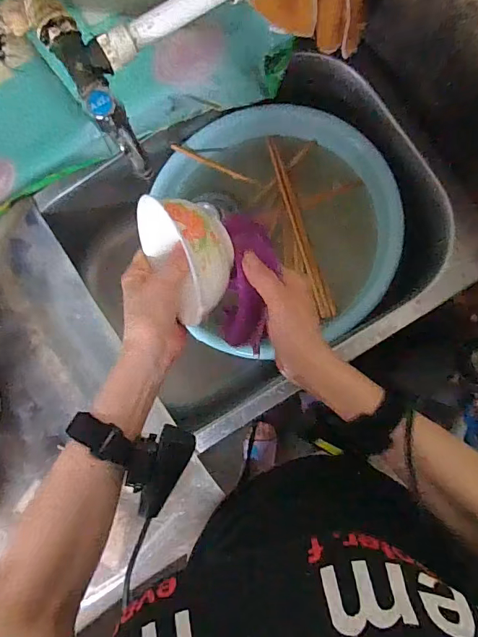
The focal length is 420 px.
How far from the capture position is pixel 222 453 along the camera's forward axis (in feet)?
1.688

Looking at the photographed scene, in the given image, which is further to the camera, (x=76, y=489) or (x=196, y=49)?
(x=196, y=49)

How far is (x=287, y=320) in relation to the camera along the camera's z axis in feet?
1.154

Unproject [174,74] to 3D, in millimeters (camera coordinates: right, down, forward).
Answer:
(-77, -293, 508)

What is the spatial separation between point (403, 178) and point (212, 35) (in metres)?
0.290

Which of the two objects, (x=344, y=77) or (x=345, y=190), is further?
(x=345, y=190)

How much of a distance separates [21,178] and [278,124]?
345mm

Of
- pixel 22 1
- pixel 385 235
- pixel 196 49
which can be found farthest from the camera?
pixel 385 235

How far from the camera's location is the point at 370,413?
0.342 meters

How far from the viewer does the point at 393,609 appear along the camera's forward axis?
206 mm

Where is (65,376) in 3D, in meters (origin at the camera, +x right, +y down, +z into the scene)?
(-0.218, 0.073, 0.531)

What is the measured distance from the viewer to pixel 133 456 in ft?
1.138

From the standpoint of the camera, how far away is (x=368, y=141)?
1.823ft

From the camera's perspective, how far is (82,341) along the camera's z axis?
534 millimetres

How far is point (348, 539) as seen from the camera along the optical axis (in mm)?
248

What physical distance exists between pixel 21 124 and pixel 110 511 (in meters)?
0.407

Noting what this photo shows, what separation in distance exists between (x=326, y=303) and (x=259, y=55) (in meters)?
0.318

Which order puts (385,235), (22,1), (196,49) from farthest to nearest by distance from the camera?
(385,235), (196,49), (22,1)

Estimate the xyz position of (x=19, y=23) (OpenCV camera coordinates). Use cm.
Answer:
(-17.5, -23.5, 33.8)

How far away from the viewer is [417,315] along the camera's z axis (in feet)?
1.659

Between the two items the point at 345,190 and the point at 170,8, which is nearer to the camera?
the point at 170,8

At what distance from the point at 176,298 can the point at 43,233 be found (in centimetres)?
25.9

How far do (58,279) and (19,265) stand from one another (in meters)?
0.056
